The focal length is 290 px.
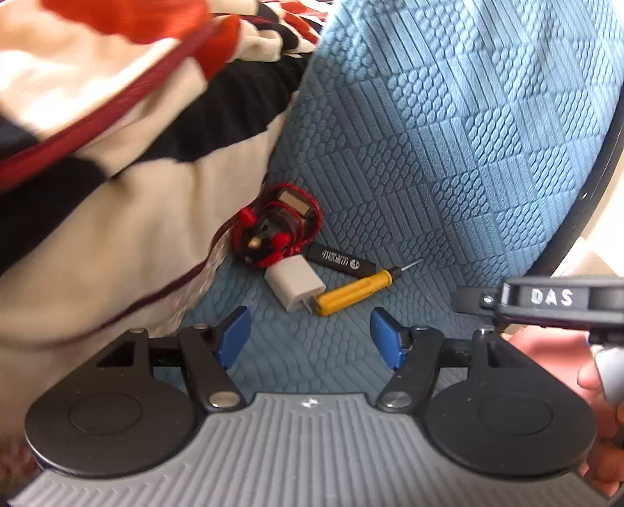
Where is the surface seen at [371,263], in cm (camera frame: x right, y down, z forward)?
(7.1, 2.2, 34.0)

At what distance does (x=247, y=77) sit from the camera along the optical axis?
0.227 metres

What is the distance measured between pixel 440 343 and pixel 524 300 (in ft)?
0.210

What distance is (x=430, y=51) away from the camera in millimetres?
222

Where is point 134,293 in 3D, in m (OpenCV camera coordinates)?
(-0.083, 0.023, 0.119)

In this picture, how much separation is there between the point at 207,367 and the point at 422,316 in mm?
297

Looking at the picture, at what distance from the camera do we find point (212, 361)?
3.03 inches

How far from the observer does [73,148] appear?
78 mm

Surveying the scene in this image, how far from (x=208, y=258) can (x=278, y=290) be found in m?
0.082

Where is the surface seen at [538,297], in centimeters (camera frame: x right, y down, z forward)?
(10.7, 2.5, 10.5)

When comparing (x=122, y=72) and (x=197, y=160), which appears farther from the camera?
(x=197, y=160)

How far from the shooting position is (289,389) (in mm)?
207

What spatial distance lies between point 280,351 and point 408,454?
198 millimetres

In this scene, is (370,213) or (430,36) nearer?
(430,36)

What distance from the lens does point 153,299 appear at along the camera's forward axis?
140 millimetres

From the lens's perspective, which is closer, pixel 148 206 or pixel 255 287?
pixel 148 206

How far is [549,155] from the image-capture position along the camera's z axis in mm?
235

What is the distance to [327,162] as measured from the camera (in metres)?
0.295

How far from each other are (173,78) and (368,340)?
0.268m

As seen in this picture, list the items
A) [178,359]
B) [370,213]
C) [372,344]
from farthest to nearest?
[370,213], [372,344], [178,359]

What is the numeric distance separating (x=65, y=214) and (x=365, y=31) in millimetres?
275

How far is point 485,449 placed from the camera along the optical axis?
3.9cm

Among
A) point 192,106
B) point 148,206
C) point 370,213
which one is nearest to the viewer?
point 148,206
